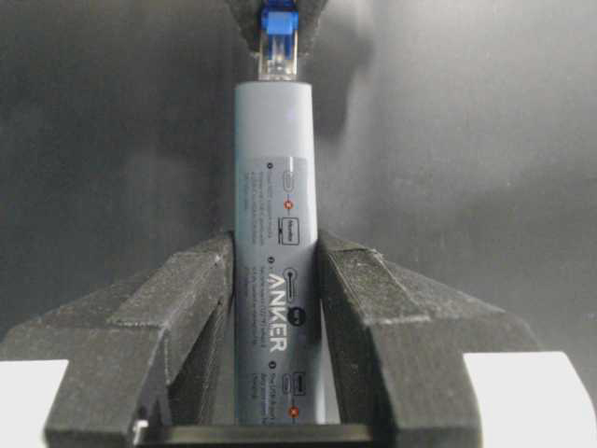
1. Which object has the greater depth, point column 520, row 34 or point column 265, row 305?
The farther one is point column 520, row 34.
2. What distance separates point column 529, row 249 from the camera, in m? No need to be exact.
Maybe 0.19 m.
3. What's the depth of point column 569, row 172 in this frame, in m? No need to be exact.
Estimated at 0.19 m.
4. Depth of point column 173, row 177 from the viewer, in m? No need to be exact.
About 0.19 m.
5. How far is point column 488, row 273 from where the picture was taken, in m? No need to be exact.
Point column 488, row 273 sits about 0.19 m away.
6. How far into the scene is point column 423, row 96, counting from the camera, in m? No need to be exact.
That's 0.19 m.
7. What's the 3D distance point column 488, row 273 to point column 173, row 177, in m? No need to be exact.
Roughly 0.10 m in a straight line.
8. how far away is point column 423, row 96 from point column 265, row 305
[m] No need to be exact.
My estimate is 0.09 m.
